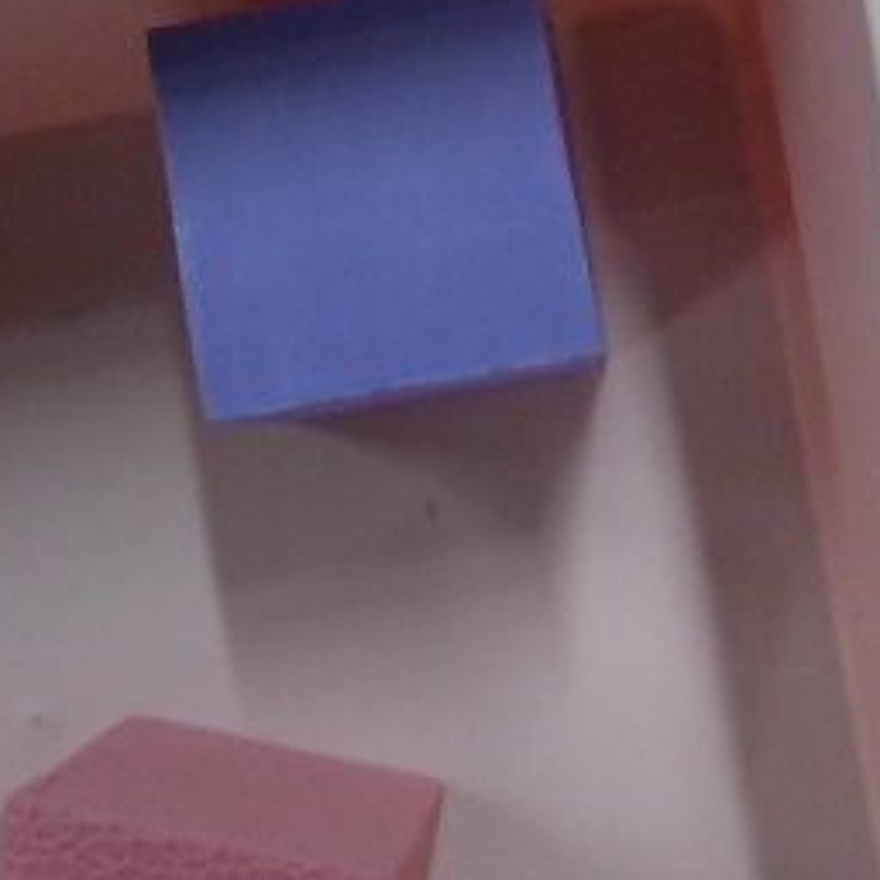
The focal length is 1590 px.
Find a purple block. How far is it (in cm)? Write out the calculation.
Pixel: (366, 163)
Endpoints: (177, 229), (566, 159)
Span in the image = √((566 - 177)² + (229 - 159)²) = 395 px
Physical span ≈ 6.0 cm
Distance from the camera = focal length × physical span / span in the image = 1590 × 6.0 / 395 = 24.2 cm
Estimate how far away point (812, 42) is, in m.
0.232
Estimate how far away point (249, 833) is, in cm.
24.7
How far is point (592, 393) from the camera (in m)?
0.297
